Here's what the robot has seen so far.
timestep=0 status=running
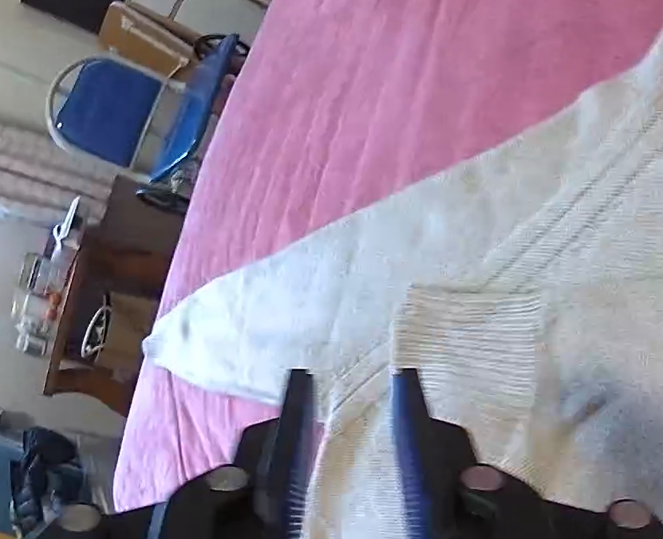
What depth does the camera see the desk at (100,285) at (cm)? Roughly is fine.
151 centimetres
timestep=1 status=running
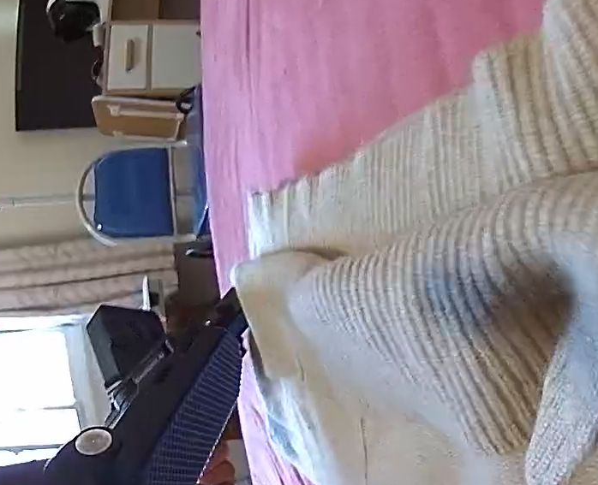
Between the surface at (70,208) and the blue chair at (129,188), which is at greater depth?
the surface at (70,208)
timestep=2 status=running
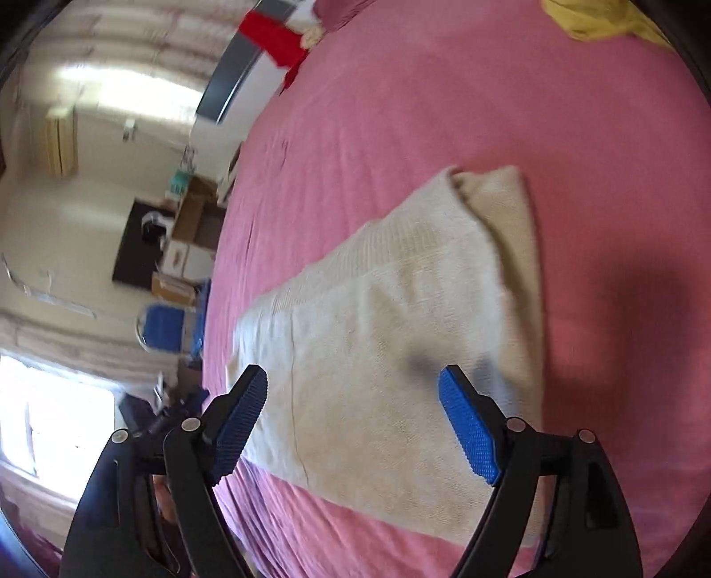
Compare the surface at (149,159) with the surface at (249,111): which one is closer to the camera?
the surface at (249,111)
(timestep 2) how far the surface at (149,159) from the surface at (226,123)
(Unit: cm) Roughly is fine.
102 centimetres
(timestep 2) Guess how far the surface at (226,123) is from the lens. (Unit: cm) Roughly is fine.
147 centimetres
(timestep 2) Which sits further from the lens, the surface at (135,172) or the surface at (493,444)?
the surface at (135,172)
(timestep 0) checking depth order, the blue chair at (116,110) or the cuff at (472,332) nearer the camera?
the cuff
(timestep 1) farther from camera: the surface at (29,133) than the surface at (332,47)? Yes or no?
yes
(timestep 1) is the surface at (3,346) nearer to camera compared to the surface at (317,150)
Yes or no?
no
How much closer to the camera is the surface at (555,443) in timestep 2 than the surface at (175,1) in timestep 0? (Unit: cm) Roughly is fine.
142 centimetres
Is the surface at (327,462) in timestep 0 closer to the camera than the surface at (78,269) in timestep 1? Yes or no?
yes
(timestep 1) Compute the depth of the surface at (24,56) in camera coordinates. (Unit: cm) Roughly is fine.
200 centimetres
